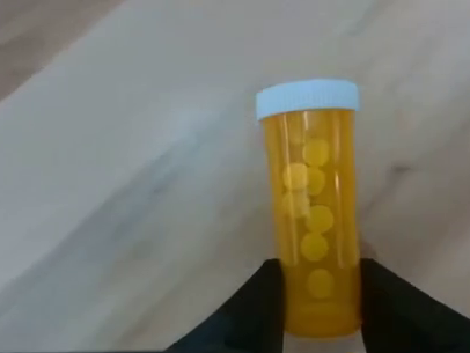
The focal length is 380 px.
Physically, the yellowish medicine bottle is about 0.066 metres in length.
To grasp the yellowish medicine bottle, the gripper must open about 0.022 metres.
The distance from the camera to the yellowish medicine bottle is 0.093 metres.
